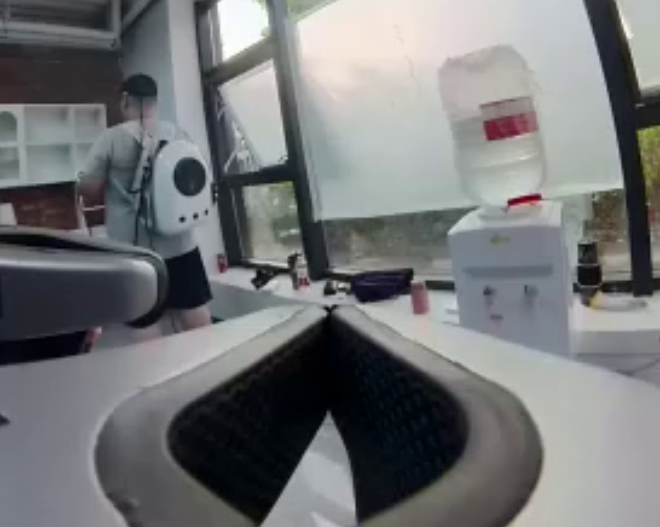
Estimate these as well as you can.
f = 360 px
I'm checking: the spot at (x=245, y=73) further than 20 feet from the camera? nope
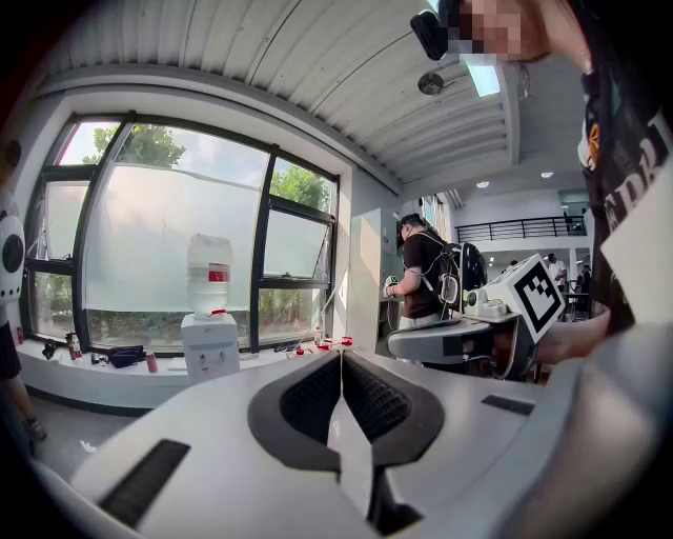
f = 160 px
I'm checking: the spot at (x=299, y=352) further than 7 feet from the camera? nope
